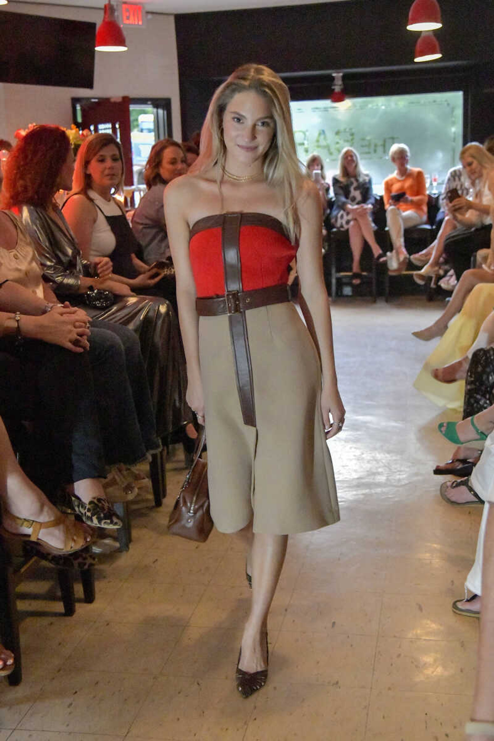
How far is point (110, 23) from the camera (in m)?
6.441
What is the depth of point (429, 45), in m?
7.301
